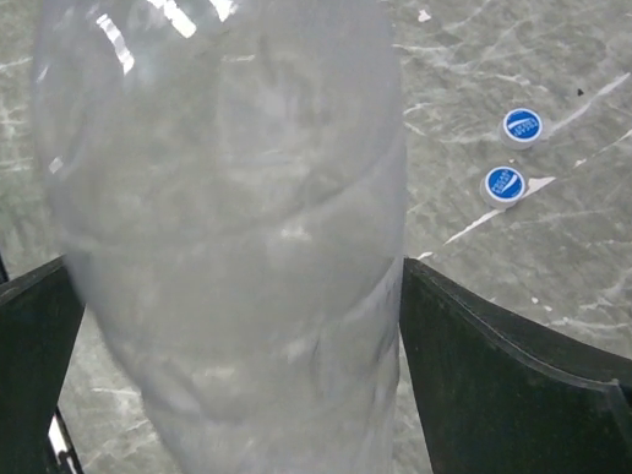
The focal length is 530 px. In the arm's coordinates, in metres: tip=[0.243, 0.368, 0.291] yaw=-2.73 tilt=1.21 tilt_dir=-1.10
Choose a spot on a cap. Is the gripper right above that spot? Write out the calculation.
Cap: pixel (502, 189)
Going straight down, the gripper lands at: (312, 344)
Offset right in the picture ≈ 0.150 m
Offset up in the picture ≈ 0.112 m
Picture right, in the arm's axes = (cos(yaw), sin(yaw)) = (cos(-2.73), sin(-2.73)) = (-0.916, -0.400)
Picture up, in the arm's axes = (-sin(yaw), cos(yaw)) = (0.400, -0.916)
Move = offset right * picture right + offset up * picture up = 0.150 * (-0.916, -0.400) + 0.112 * (0.400, -0.916) = (-0.093, -0.163) m
New position = tip + move = (0.243, 0.368) + (-0.093, -0.163) = (0.150, 0.205) m
Distance to move = sqrt((-0.093)^2 + (-0.163)^2) = 0.188 m
Lined up (within 0.02 m)? 0.188 >= 0.02, so no
